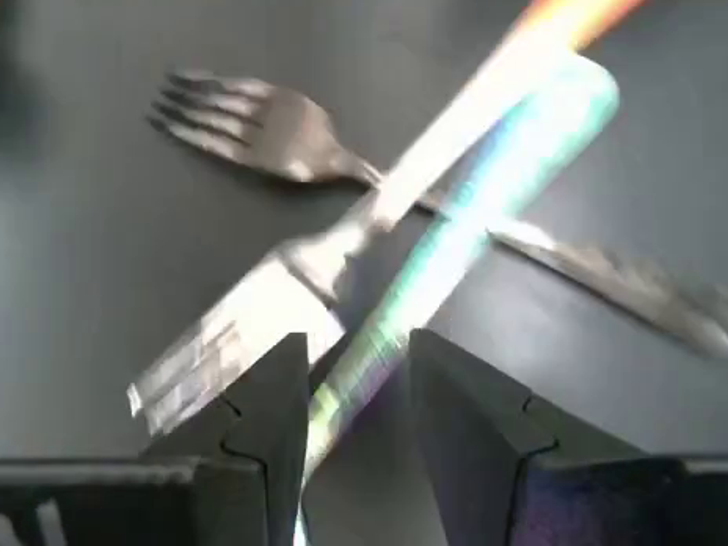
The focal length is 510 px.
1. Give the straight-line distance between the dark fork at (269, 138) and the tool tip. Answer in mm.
About 74 mm straight-line.
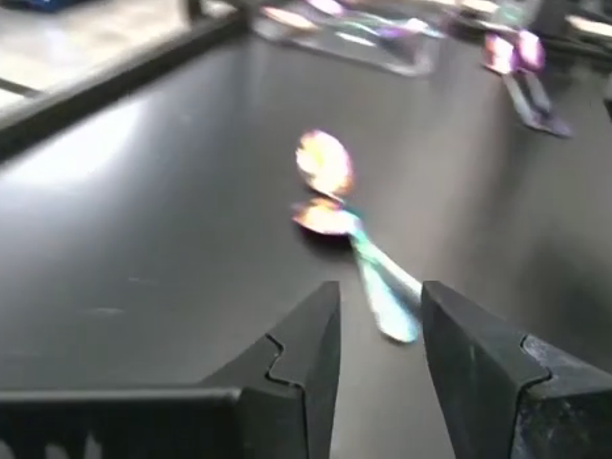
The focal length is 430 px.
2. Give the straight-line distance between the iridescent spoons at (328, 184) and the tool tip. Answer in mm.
About 198 mm straight-line.
